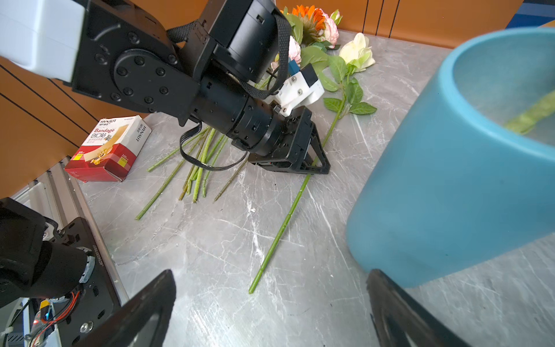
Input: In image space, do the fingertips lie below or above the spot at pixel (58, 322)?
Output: above
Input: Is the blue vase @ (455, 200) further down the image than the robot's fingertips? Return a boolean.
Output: false
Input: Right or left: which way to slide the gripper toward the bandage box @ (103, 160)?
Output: left
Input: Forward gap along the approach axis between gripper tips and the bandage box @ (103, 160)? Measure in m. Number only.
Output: 0.279
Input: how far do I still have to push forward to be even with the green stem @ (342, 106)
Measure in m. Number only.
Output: 0.325
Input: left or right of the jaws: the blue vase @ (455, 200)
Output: right
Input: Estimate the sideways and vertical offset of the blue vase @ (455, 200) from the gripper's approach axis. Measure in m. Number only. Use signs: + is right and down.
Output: 0.084, -0.036
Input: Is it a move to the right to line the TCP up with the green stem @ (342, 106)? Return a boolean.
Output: true
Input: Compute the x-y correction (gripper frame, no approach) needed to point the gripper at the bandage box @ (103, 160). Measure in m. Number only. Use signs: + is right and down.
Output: -0.316, 0.069
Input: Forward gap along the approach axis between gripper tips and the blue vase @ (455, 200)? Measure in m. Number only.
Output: 0.009
